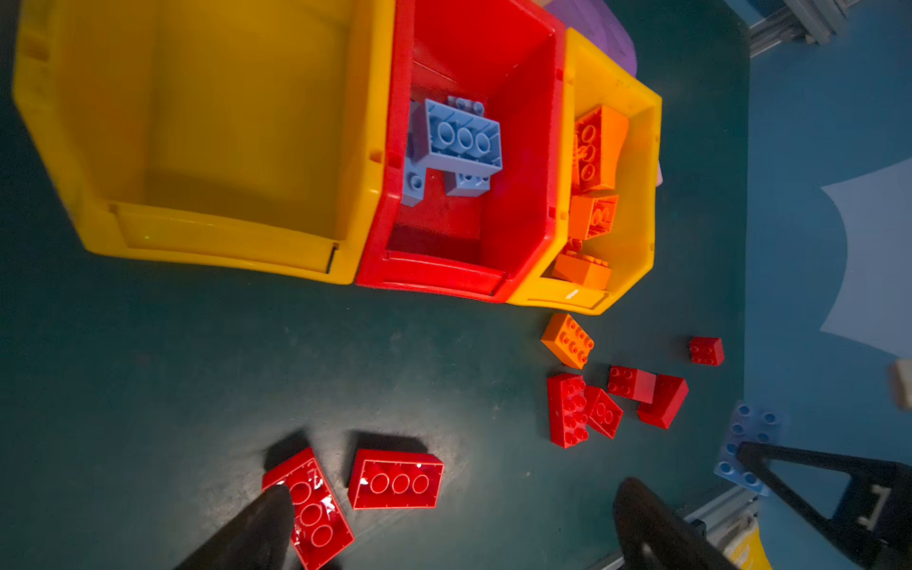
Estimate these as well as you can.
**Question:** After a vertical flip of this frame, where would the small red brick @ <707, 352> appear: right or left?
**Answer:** Right.

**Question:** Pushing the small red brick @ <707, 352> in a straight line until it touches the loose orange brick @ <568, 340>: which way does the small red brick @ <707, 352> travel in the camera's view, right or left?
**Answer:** Left.

